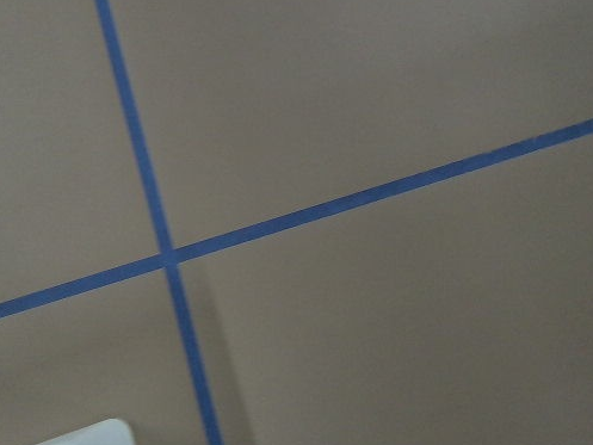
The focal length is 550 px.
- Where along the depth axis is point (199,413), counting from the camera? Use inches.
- 14.6 in or so.
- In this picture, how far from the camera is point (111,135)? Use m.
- That's 0.391 m.
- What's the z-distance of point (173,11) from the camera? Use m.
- Somewhere near 0.401 m.
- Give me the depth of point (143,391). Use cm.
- About 37.3 cm.
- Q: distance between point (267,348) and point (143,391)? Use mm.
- Estimated: 88 mm.
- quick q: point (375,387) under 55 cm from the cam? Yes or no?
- Yes
